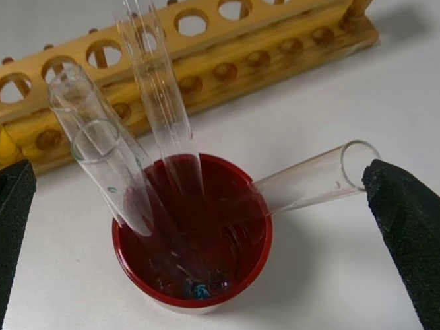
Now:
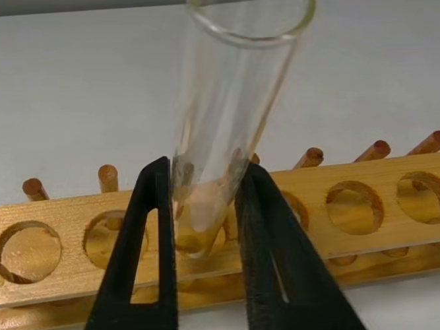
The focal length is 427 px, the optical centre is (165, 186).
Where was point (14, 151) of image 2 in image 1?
out of view
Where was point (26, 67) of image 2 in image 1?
out of view
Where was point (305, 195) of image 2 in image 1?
[29, 70]
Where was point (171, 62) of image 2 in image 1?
out of view
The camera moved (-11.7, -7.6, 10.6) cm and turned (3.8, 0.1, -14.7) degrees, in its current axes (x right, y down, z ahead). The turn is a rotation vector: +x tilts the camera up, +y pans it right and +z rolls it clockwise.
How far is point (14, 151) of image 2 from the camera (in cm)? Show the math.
Match in image 1: out of view, so can't triangulate
Depth by eye ≈ 26.1 cm
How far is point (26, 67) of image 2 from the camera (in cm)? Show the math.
Match in image 1: out of view, so can't triangulate
Depth by eye ≈ 28.8 cm
